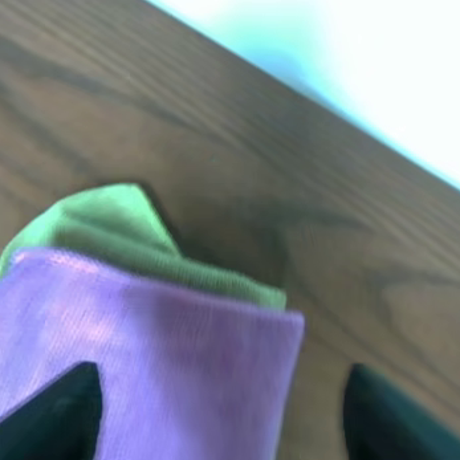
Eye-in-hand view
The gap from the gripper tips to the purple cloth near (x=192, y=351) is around 10.2 centimetres.
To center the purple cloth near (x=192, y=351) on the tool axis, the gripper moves 1.1 centimetres to the left and 6.2 centimetres down.
